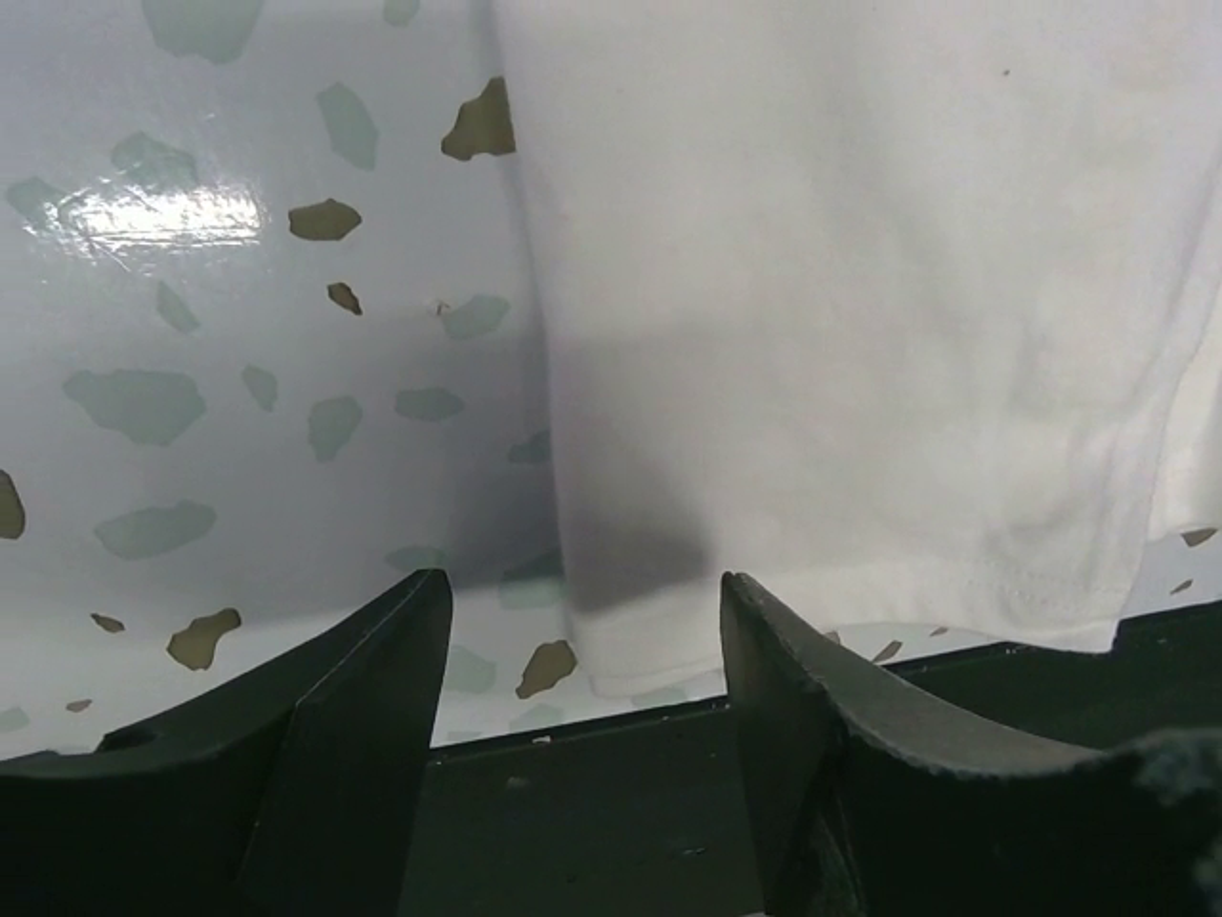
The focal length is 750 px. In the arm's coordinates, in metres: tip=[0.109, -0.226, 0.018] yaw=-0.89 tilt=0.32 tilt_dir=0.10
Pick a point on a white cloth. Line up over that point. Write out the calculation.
White cloth: pixel (881, 258)
Spot straight below the gripper: (573, 549)
Error right in the image ≈ 0.057 m
Error up in the image ≈ 0.061 m
Image right, in the arm's axes = (cos(yaw), sin(yaw)) = (cos(-0.89), sin(-0.89)) = (0.629, -0.777)
Image up, in the arm's axes = (-sin(yaw), cos(yaw)) = (0.777, 0.629)
Move = error right × image right + error up × image up = 0.057 × (0.629, -0.777) + 0.061 × (0.777, 0.629) = (0.083, -0.006) m
Target = tip + move = (0.109, -0.226) + (0.083, -0.006) = (0.192, -0.232) m
Length of the move = √(0.083² + (-0.006)²) = 0.083 m
Already lined up (within 0.02 m)? 0.083 ≥ 0.02, so no
